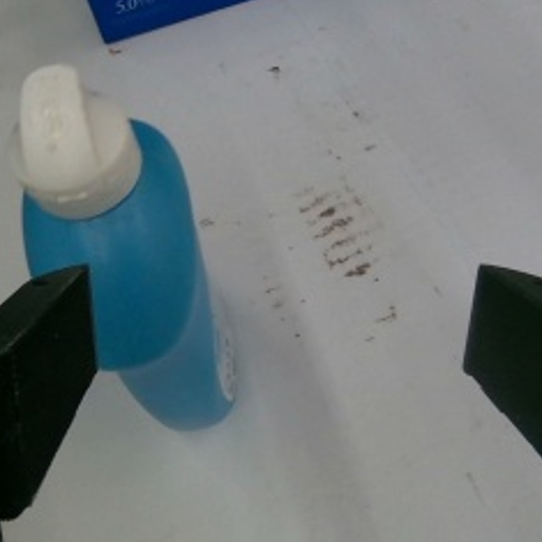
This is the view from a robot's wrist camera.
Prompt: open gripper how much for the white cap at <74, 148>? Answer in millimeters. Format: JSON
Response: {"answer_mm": 33}

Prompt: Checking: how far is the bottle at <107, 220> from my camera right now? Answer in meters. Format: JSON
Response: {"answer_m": 0.132}

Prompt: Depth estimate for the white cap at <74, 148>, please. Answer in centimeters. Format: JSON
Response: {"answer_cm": 12.0}

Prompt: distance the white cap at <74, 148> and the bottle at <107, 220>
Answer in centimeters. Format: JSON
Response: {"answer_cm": 2.0}

